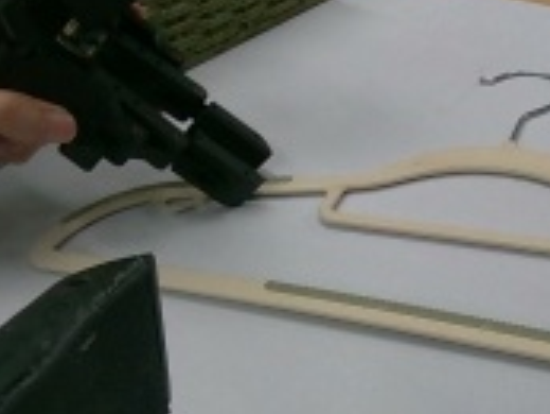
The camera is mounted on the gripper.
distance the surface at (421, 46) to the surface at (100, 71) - 21.9 centimeters
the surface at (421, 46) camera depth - 44.9 centimeters
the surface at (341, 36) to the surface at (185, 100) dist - 17.0 centimeters
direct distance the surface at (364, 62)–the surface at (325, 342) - 23.4 centimeters
